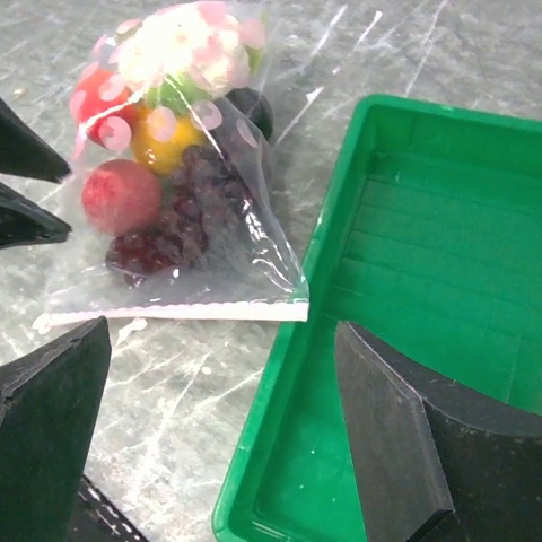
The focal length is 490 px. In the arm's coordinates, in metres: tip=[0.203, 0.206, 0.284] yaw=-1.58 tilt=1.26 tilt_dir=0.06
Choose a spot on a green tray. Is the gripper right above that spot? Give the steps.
Green tray: pixel (500, 243)
Going straight down, the gripper lands at: (309, 413)
Gap right in the image ≈ 0.168 m
Gap up in the image ≈ 0.136 m
Image right, in the arm's axes = (cos(yaw), sin(yaw)) = (cos(-1.58), sin(-1.58)) = (-0.009, -1.000)
Image up, in the arm's axes = (-sin(yaw), cos(yaw)) = (1.000, -0.009)
Move = gap right × image right + gap up × image up = 0.168 × (-0.009, -1.000) + 0.136 × (1.000, -0.009) = (0.134, -0.169) m
New position = tip + move = (0.203, 0.206) + (0.134, -0.169) = (0.337, 0.037) m
Distance to move = √(0.134² + (-0.169)²) = 0.216 m
Lined up (within 0.02 m)? 0.216 ≥ 0.02, so no
